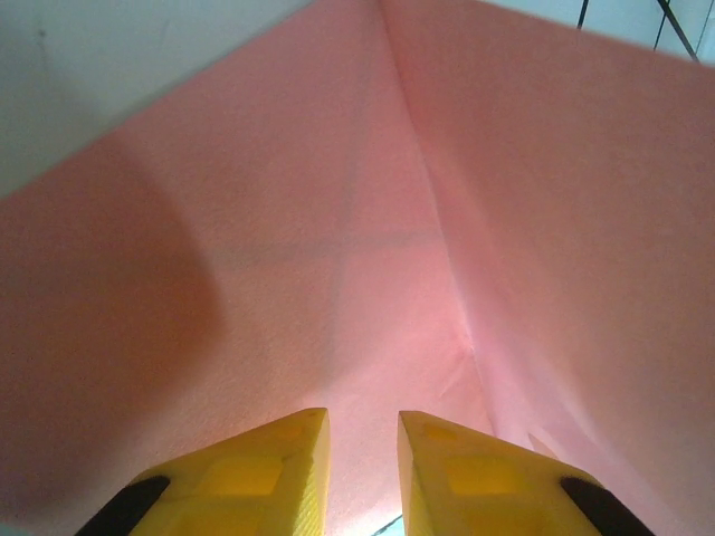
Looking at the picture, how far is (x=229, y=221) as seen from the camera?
0.235 ft

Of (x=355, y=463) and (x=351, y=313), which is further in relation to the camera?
(x=355, y=463)

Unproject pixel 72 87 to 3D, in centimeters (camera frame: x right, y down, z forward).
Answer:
(-3.3, -2.1, 5.1)

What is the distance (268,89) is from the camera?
7.0cm

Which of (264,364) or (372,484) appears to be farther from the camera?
(372,484)

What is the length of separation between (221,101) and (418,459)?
0.06 m

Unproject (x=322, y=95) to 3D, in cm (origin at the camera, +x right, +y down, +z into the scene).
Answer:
(-0.6, -3.1, 7.8)

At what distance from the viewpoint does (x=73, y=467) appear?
0.07 metres

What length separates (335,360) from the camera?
0.10m

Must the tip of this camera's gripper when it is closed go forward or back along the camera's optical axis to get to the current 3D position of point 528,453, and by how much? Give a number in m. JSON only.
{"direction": "back", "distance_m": 0.022}

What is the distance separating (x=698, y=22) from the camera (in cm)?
25.9

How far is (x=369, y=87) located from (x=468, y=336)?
9.0 cm

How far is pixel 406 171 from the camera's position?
10.1cm

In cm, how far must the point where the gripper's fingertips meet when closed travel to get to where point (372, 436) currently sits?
3.4

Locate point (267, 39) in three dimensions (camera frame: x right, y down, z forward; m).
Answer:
(-0.013, -0.035, 0.067)

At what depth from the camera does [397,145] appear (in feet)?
0.32

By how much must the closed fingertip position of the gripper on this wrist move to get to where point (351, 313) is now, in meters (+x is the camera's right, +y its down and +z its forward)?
(-0.002, -0.024, 0.008)

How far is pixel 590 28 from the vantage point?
15.2 cm

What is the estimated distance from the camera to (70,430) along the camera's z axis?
0.06 m

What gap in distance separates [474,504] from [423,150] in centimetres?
7.3

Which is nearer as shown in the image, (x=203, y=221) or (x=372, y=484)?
(x=203, y=221)

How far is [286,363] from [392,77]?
62mm

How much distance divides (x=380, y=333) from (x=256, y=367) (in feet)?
0.12

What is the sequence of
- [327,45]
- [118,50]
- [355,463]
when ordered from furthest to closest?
1. [355,463]
2. [327,45]
3. [118,50]

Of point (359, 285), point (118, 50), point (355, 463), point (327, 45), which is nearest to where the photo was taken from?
point (118, 50)

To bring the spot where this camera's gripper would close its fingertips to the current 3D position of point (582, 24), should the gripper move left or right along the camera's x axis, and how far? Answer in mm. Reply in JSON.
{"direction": "right", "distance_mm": 74}

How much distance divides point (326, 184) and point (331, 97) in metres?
0.02
